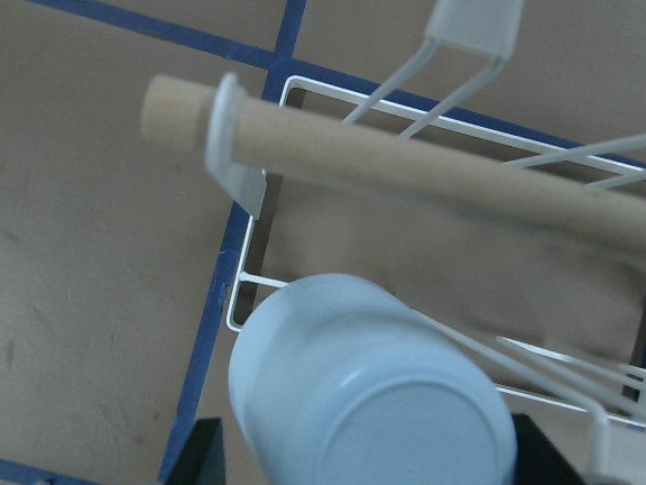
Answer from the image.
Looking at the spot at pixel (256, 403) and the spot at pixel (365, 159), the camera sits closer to the spot at pixel (365, 159).
